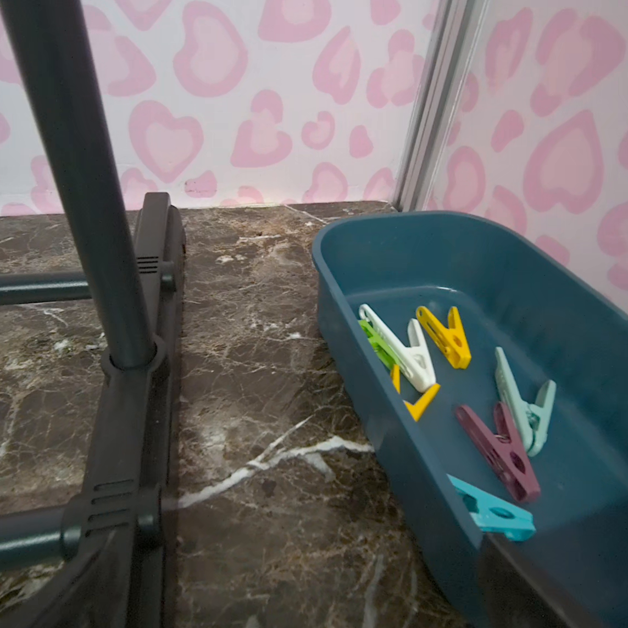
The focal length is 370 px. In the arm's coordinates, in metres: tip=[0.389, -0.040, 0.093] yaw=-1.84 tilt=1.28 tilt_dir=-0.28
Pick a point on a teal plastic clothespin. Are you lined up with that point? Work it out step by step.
Teal plastic clothespin: pixel (497, 517)
Where the gripper would land if lowered straight down: (287, 612)
Offset right in the picture ~ 0.100 m
Offset up in the picture ~ 0.035 m
Picture right, in the arm's axes = (cos(yaw), sin(yaw)) = (cos(-1.84), sin(-1.84)) = (-0.266, -0.964)
Picture up, in the arm's axes = (-sin(yaw), cos(yaw)) = (0.964, -0.266)
Move = offset right * picture right + offset up * picture up = 0.100 * (-0.266, -0.964) + 0.035 * (0.964, -0.266) = (0.007, -0.106) m
Target = tip + move = (0.389, -0.040) + (0.007, -0.106) = (0.396, -0.146) m
Length of the move = sqrt(0.007**2 + (-0.106)**2) = 0.106 m
Lined up (within 0.02 m)? 0.106 >= 0.02, so no
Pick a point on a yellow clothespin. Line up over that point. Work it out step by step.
Yellow clothespin: pixel (450, 338)
Where the gripper would land if lowered straight down: (287, 612)
Offset right in the picture ~ 0.113 m
Offset up in the picture ~ 0.151 m
Picture right, in the arm's axes = (cos(yaw), sin(yaw)) = (cos(-1.84), sin(-1.84)) = (-0.266, -0.964)
Picture up, in the arm's axes = (-sin(yaw), cos(yaw)) = (0.964, -0.266)
Move = offset right * picture right + offset up * picture up = 0.113 * (-0.266, -0.964) + 0.151 * (0.964, -0.266) = (0.116, -0.149) m
Target = tip + move = (0.389, -0.040) + (0.116, -0.149) = (0.505, -0.189) m
Length of the move = sqrt(0.116**2 + (-0.149)**2) = 0.189 m
Lined up already (within 0.02 m)? 0.189 >= 0.02, so no
